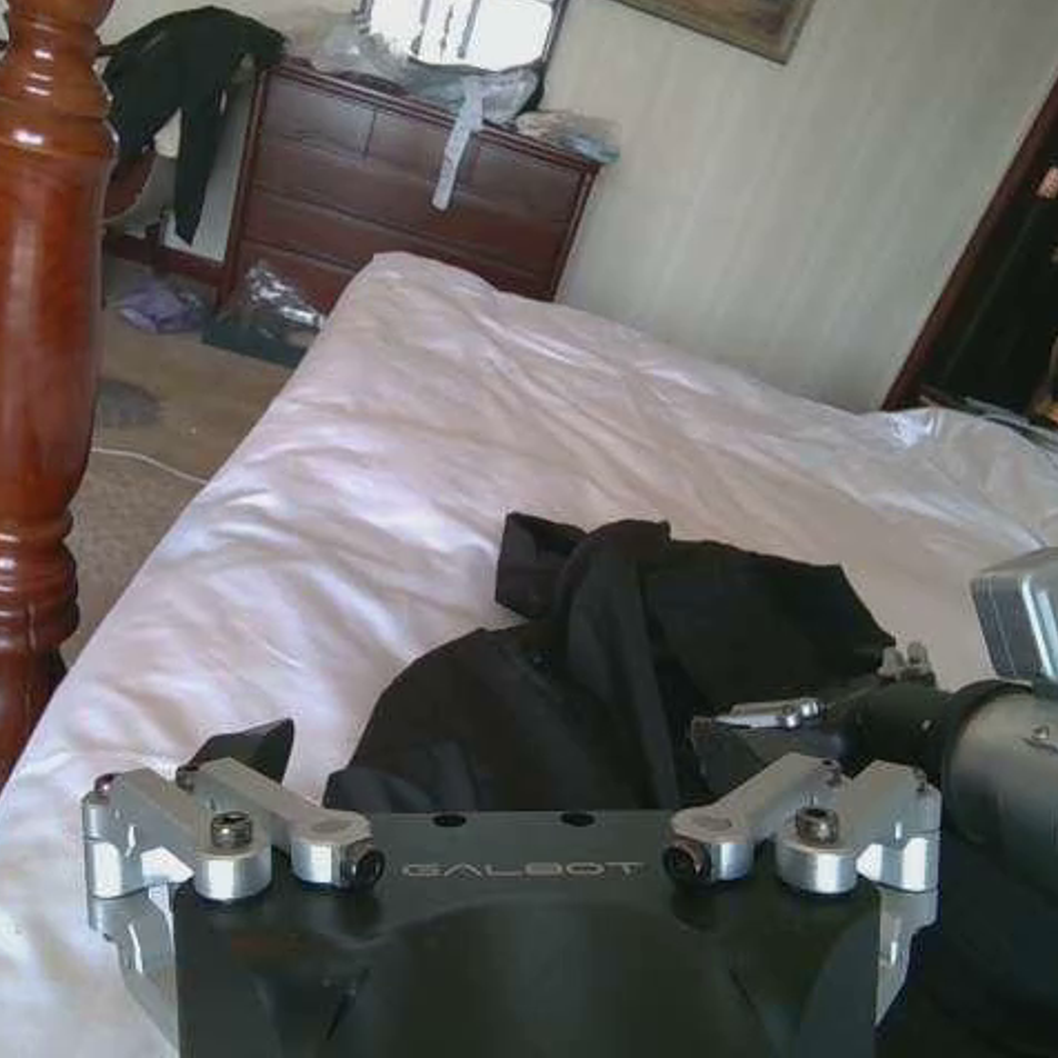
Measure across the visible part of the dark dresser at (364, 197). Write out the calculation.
True size ≈ 113.2 cm
Endpoints: (243, 172), (572, 241)
Size in pixels = √((572 - 243)² + (241 - 172)²) = 336 px
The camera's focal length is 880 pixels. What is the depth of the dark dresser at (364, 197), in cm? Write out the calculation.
Distance from the camera = focal length × true size / size in pixels = 880 × 113.2 / 336 = 296.5 cm
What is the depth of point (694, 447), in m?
1.126
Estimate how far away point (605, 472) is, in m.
0.908
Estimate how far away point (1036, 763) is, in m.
0.307
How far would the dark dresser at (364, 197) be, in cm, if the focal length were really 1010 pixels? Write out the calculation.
Distance from the camera = focal length × true size / size in pixels = 1010 × 113.2 / 336 = 340.3 cm
